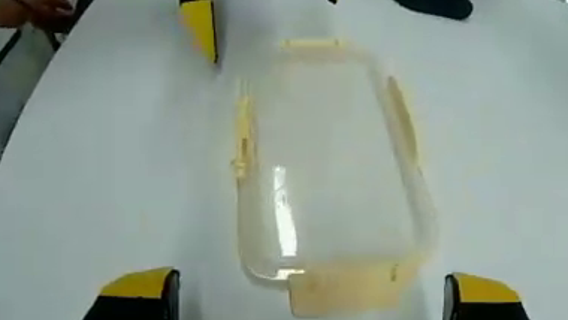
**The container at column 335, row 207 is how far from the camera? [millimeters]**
about 177 mm

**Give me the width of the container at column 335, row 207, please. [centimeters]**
about 11.7 cm

